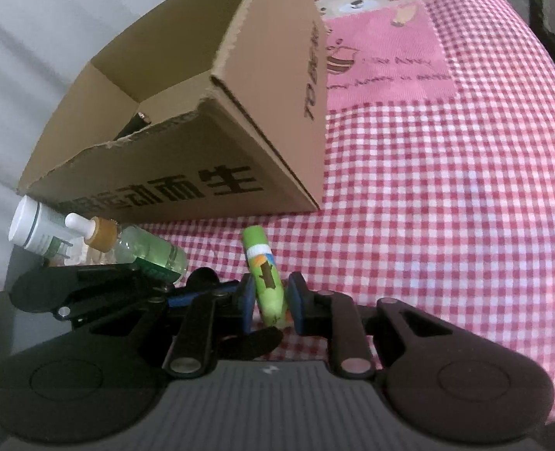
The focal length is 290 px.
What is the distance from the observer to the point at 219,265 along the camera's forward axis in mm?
200

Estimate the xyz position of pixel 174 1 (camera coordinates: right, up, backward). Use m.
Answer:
(-0.102, 0.223, -0.211)

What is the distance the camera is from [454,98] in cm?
15.8

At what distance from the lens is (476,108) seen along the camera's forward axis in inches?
5.82

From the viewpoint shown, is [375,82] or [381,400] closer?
[381,400]

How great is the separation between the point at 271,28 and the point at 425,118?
0.368ft

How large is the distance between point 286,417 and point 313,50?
0.735ft

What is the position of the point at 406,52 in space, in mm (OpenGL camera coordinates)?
(106, 139, -187)

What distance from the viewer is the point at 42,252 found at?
21.1 cm

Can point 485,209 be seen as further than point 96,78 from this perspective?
No

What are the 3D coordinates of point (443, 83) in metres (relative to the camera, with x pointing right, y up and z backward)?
(0.120, 0.101, -0.165)

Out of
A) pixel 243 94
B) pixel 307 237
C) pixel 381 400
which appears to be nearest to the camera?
pixel 381 400

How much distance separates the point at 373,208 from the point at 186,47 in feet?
0.885

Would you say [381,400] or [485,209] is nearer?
[381,400]

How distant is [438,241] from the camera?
5.41 inches

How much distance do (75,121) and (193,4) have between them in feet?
0.701

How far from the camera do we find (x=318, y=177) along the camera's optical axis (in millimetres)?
179

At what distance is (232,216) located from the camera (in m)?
0.210

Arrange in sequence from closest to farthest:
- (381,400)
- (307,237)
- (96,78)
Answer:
1. (381,400)
2. (307,237)
3. (96,78)

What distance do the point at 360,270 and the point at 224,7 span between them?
0.264 meters

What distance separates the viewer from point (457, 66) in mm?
164

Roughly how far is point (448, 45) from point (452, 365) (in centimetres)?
23.8

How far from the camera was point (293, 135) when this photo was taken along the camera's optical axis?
0.148 m
